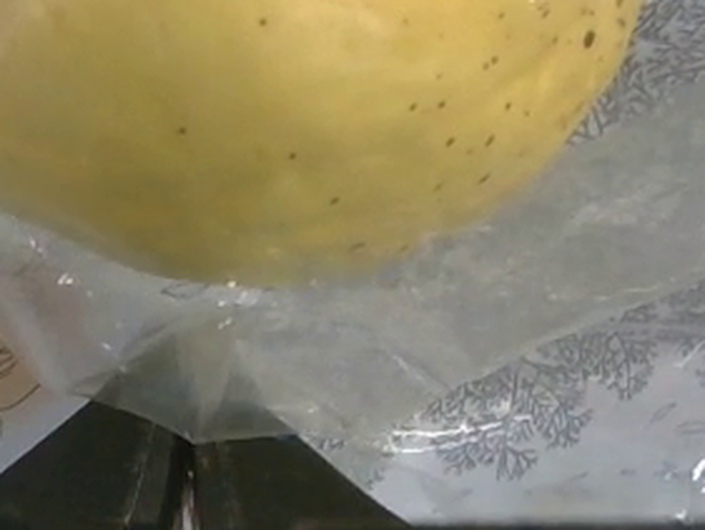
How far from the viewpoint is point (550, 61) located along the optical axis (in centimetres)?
10.5

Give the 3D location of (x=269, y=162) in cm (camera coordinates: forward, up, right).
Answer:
(9.7, 1.0, -0.8)

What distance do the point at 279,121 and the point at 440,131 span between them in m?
0.02

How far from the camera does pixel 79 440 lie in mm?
94

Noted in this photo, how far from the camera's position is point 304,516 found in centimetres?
8.0

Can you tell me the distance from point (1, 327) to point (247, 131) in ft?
0.25

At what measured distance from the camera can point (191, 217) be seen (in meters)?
0.10

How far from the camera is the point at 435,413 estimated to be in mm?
189

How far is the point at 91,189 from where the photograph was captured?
9.7 cm

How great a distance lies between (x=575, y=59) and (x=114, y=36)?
49mm

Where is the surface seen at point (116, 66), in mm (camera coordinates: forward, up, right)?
(90, 19, -22)

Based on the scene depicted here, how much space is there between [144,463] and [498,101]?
0.166 feet

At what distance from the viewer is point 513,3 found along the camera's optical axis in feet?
0.33

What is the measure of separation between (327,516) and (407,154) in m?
0.04

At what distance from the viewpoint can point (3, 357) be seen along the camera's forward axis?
15.3cm

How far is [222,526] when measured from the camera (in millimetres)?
76

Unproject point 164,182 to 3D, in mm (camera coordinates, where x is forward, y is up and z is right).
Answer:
(96, 8, -19)

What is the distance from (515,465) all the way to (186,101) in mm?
129
